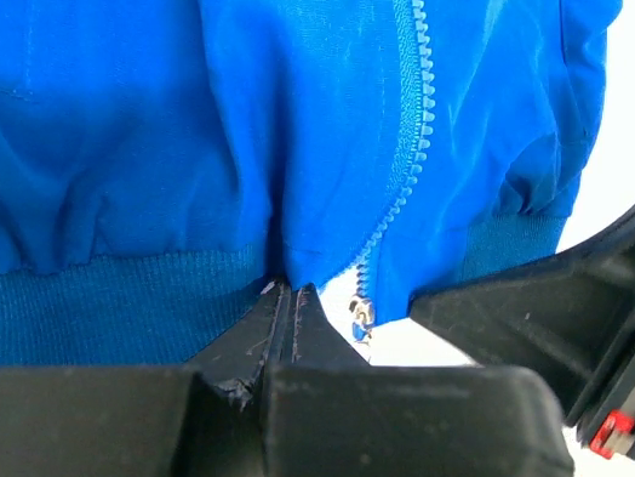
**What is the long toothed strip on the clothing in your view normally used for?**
Fastening the garment closed

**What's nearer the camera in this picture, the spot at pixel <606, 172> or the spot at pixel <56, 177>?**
the spot at pixel <56, 177>

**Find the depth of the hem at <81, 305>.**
0.138 m

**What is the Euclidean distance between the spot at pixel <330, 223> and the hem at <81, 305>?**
0.078 m

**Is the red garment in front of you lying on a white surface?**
The garment is blue, not red, though the surface under it is white.

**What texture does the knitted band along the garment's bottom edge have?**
Ribbed

